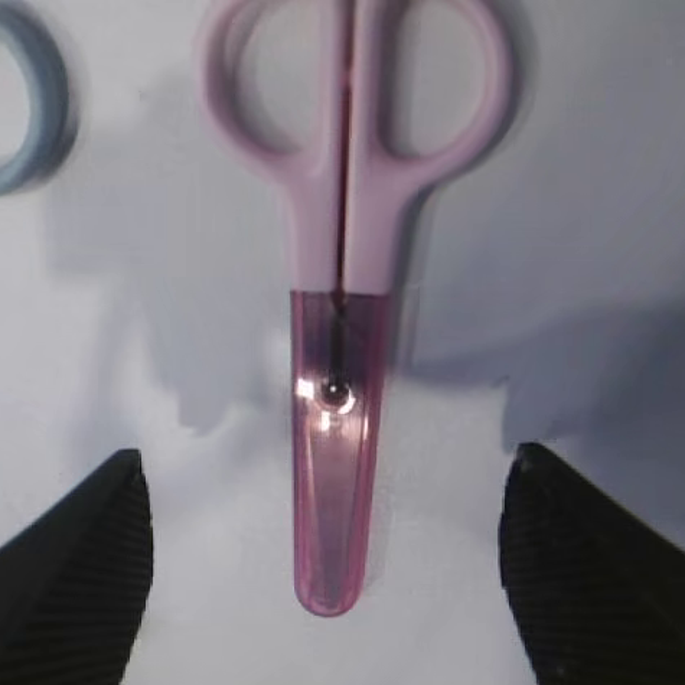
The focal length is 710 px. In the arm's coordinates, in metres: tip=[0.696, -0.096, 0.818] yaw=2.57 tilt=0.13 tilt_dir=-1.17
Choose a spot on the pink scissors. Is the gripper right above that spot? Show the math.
Pink scissors: at (341, 310)
Where the gripper would land: (328, 420)
Error right in the image ≈ 0.001 m
Error up in the image ≈ 0.022 m
Image right, in the arm's axes = (cos(yaw), sin(yaw)) = (cos(2.57), sin(2.57)) = (-0.841, 0.541)
Image up, in the arm's axes = (-sin(yaw), cos(yaw)) = (-0.541, -0.841)
Move = error right * image right + error up * image up = 0.001 * (-0.841, 0.541) + 0.022 * (-0.541, -0.841) = (-0.013, -0.018) m
New position = tip + move = (0.696, -0.096) + (-0.013, -0.018) = (0.683, -0.114) m
Distance to move = sqrt((-0.013)^2 + (-0.018)^2) = 0.022 m
Lined up (within 0.02 m)? 0.022 >= 0.02, so no
